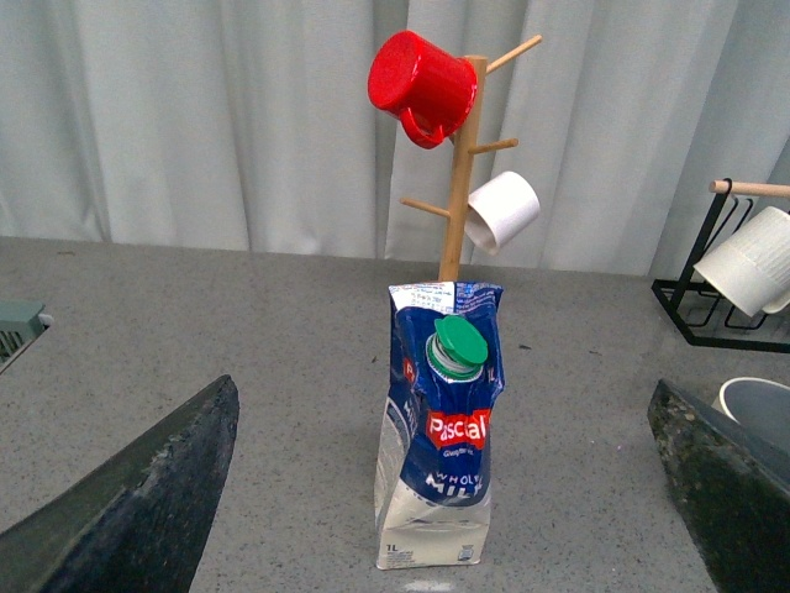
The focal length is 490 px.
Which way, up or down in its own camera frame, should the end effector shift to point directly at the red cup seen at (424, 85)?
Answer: up
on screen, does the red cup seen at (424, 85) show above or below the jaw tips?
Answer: above
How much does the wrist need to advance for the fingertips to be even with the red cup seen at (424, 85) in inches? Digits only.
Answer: 14.2
